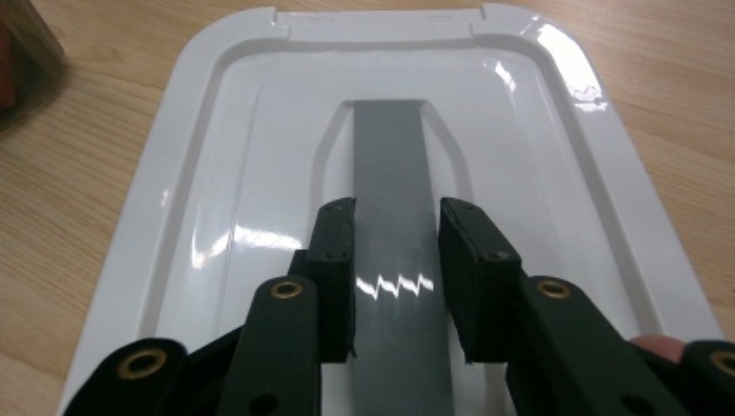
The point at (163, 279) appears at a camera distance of 4 inches.
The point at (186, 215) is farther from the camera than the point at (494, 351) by 2 inches.
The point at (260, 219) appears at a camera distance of 5 inches.
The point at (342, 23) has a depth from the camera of 7 inches.
